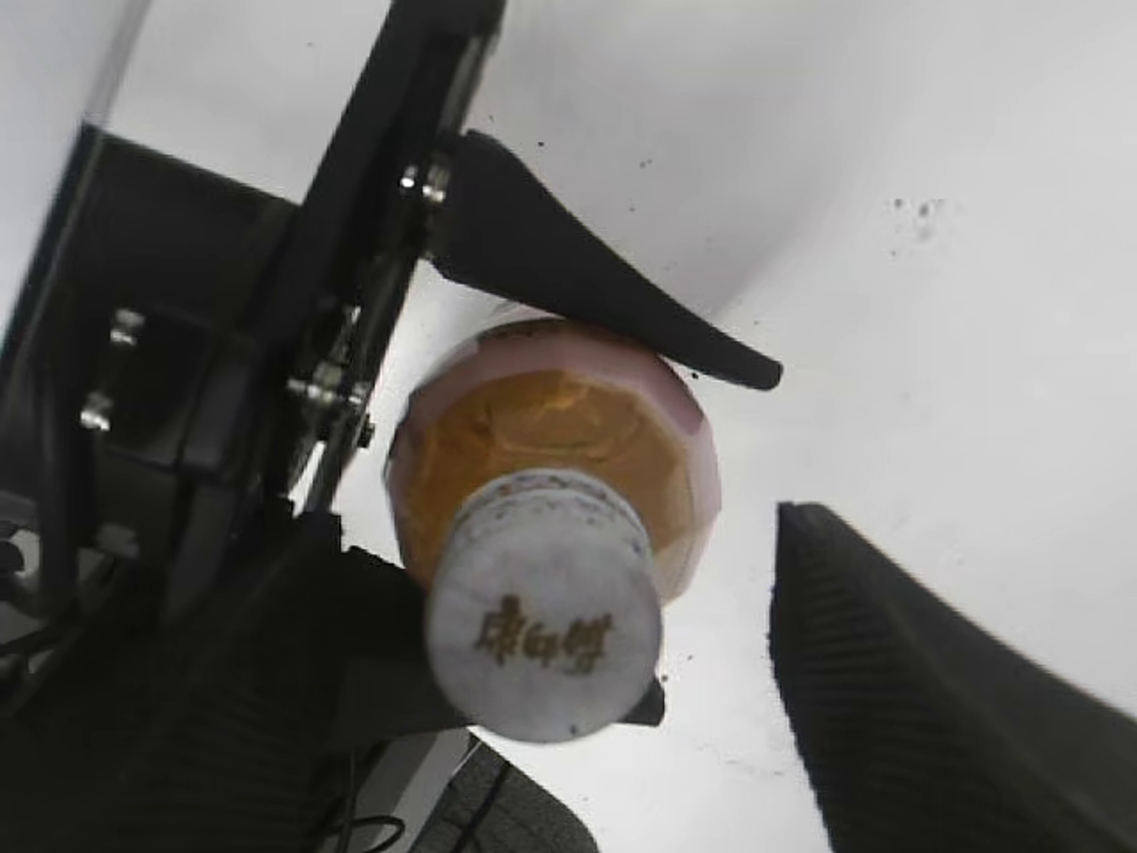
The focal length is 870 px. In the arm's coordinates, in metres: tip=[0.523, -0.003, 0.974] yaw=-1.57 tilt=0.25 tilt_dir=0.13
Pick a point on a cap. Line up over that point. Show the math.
Cap: at (542, 613)
Where the gripper would land: (564, 576)
Error right in the picture ≈ -0.003 m
Error up in the picture ≈ 0.003 m
Picture right, in the arm's axes = (cos(yaw), sin(yaw)) = (cos(-1.57), sin(-1.57)) = (0.001, -1.000)
Picture up, in the arm's axes = (-sin(yaw), cos(yaw)) = (1.000, 0.001)
Move = error right · picture right + error up · picture up = -0.003 · (0.001, -1.000) + 0.003 · (1.000, 0.001) = (0.003, 0.003) m
Target = tip + move = (0.523, -0.003) + (0.003, 0.003) = (0.526, 0.000) m
Length of the move = √(0.003² + 0.003²) = 0.004 m
Lined up before the move (within 0.02 m)? 0.004 < 0.02, so yes
